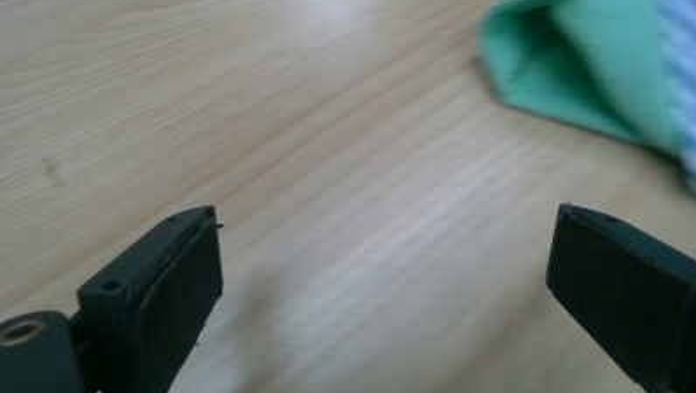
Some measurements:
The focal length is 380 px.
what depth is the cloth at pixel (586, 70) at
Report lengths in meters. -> 0.150 m
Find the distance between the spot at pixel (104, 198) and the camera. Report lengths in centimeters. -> 13.4 cm
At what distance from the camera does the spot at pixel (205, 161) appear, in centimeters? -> 14.1 cm
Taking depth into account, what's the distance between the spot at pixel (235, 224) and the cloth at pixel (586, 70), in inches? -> 5.8 in
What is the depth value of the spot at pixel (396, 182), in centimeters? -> 13.6 cm
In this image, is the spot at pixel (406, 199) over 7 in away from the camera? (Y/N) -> N
